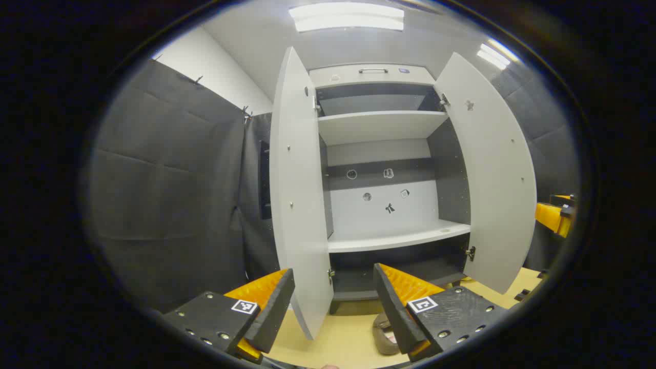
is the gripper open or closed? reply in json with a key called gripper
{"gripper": "open"}
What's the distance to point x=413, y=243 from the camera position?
That's 15.4 inches.
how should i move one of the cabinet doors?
push it gently by its outer edge
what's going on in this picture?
a two-fingered gripper is in front of a white and grey cabinet with its doors swung open, in a room with dark curtains or panels along the walls.
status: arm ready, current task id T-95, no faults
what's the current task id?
it's T-95
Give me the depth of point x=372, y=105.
Its depth is about 25.3 inches.
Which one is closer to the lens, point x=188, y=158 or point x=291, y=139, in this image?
Point x=291, y=139 is closer to the camera.
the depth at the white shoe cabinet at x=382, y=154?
Estimated at 27.5 inches.
